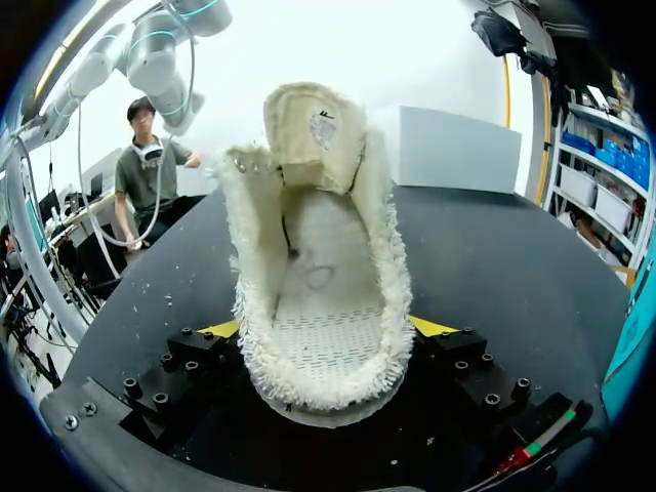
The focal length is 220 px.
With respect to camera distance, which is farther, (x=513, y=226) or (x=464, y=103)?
(x=464, y=103)

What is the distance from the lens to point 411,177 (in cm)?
34.7

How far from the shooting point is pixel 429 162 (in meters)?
0.329

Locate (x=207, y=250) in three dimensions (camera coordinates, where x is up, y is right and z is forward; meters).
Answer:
(-0.007, -0.126, 0.198)

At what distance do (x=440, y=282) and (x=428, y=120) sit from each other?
0.285m

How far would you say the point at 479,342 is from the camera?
0.064m

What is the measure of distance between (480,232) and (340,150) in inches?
7.29

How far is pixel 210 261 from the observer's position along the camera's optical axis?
0.589 ft

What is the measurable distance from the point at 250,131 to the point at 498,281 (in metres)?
1.568

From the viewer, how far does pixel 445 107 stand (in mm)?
1222

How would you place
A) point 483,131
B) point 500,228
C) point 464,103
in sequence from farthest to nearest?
point 464,103 → point 483,131 → point 500,228

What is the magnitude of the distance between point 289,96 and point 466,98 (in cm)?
182.6

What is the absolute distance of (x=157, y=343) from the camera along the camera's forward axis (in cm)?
9.8

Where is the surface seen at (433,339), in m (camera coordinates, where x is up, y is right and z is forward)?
(-0.040, 0.042, 0.076)

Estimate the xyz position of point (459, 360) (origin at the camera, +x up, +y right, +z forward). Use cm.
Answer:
(-4.4, 4.9, 6.3)

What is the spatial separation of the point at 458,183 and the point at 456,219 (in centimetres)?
16.2

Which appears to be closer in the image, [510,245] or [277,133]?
[277,133]

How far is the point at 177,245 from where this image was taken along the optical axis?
0.693 feet

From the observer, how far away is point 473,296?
12.8 cm

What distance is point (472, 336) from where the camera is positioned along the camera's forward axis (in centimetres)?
6.9

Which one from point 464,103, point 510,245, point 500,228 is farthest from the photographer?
point 464,103

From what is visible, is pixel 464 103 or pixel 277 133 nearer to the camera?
pixel 277 133
